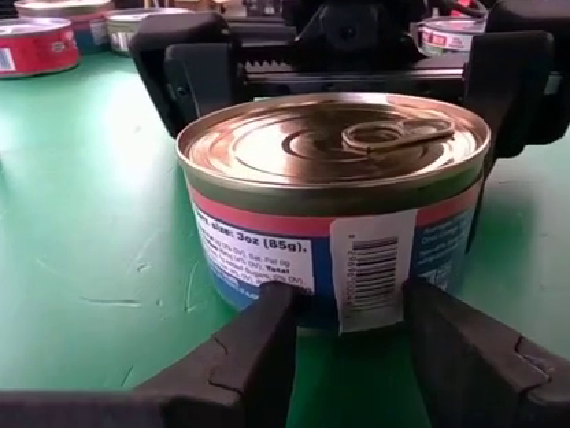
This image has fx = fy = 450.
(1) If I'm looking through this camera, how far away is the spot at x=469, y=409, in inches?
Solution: The camera is 2.8 in from the spot at x=469, y=409.
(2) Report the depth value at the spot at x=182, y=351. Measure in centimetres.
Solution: Around 12.8 cm.
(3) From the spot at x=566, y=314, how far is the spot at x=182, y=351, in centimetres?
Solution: They're about 11.8 cm apart.
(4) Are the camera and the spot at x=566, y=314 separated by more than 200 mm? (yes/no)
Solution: No.
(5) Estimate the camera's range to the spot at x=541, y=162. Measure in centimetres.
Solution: 23.1 cm.
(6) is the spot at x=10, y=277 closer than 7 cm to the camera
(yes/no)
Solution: No.
